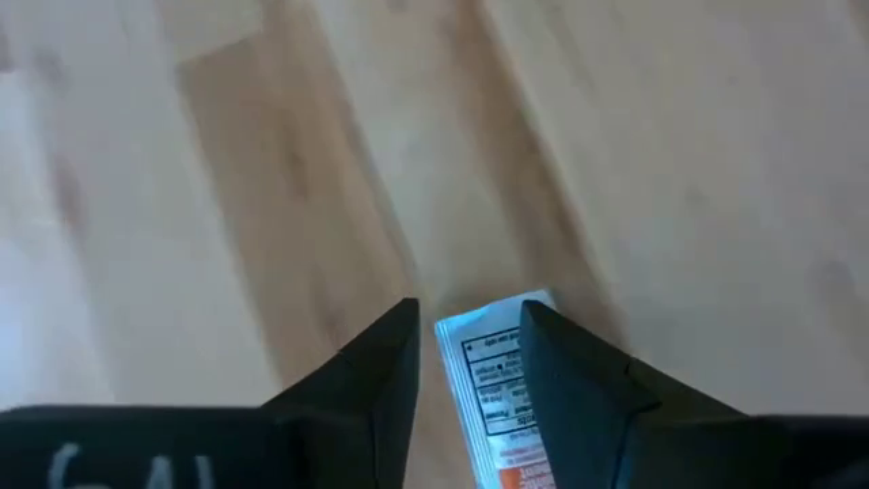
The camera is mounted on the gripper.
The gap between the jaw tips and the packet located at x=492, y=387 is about 15mm.
